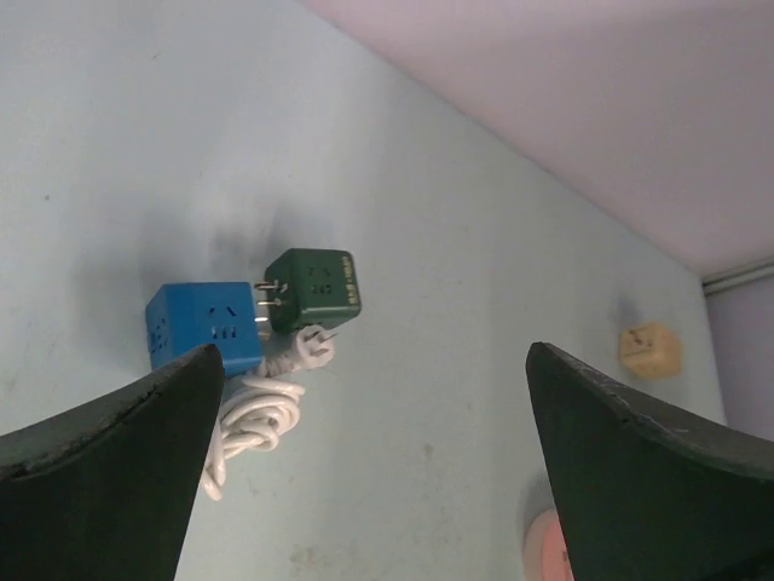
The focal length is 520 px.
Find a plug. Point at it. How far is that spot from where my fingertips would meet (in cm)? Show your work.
Where the fingertips would meet: at (373, 353), depth ≈ 14.9 cm
Plug: at (202, 314), depth ≈ 33.6 cm
Forward = object depth - fingertip depth = 33.6 - 14.9 = 18.7 cm
Right of the fingertips ≈ -11.4 cm
Down from the fingertips ≈ -0.3 cm
Straight-line distance = sqrt(forward^2 + right^2 + down^2) = sqrt(18.7^2 + (-11.4)^2 + (-0.3)^2) = 21.9 cm
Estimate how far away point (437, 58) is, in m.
0.619
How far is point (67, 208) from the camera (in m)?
0.363
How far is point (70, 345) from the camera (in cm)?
33.8
